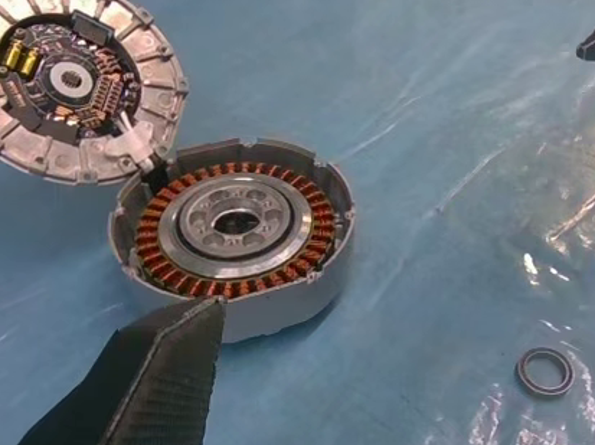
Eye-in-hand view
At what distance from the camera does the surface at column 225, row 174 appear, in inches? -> 9.1 inches, roughly.
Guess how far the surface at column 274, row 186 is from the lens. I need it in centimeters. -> Looks like 22.7 centimeters.
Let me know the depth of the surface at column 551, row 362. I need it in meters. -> Approximately 0.201 meters.
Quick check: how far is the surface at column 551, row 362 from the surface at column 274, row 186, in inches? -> They're about 5.0 inches apart.
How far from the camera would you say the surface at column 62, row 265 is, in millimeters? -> That's 248 millimeters.
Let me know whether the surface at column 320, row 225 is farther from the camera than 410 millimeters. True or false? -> False
